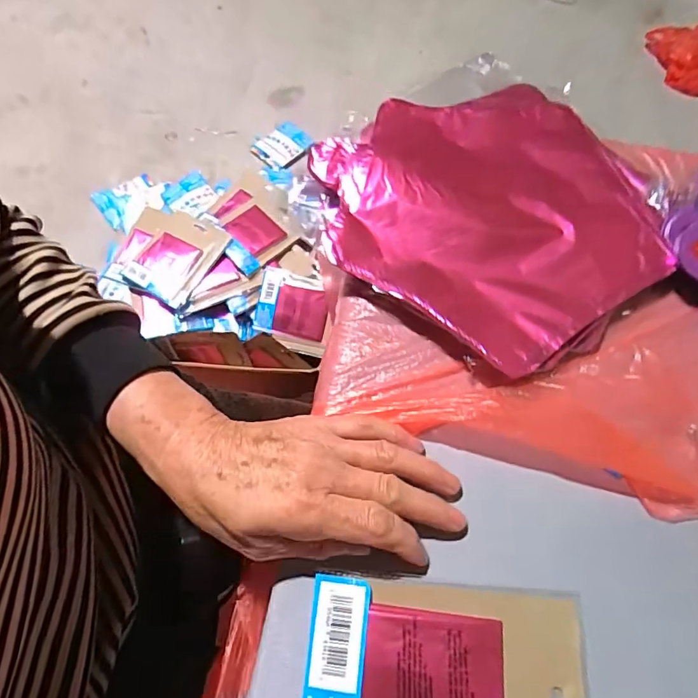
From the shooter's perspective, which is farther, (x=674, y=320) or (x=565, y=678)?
(x=674, y=320)

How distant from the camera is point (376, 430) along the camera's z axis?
29.0 cm

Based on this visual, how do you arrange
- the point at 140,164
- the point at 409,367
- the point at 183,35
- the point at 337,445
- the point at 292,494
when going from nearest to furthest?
the point at 292,494 < the point at 337,445 < the point at 409,367 < the point at 140,164 < the point at 183,35

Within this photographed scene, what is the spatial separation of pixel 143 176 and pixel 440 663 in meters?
1.311

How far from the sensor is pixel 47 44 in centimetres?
153.2

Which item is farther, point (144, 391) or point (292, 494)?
point (144, 391)

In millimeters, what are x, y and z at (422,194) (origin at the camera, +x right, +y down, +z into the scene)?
(55, -116, 354)

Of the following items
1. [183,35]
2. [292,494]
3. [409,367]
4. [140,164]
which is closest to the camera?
[292,494]

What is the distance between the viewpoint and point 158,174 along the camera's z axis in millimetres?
1348

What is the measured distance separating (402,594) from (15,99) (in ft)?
5.566

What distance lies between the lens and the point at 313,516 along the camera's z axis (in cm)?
24.7

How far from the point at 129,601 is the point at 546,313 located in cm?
33.8

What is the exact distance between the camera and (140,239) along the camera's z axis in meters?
0.788

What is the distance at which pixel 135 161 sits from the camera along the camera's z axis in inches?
52.64

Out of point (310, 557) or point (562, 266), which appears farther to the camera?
point (562, 266)

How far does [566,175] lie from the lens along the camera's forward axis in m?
0.367

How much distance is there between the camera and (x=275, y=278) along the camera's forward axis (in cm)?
75.3

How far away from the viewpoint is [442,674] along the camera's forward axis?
0.821ft

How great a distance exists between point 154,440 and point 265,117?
1.255 metres

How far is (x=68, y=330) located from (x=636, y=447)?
0.356 metres

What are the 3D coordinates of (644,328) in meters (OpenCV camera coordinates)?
(0.207, -0.014, 0.330)

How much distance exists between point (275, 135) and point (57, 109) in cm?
64.8

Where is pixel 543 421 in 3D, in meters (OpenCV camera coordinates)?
(0.119, 0.045, 0.290)
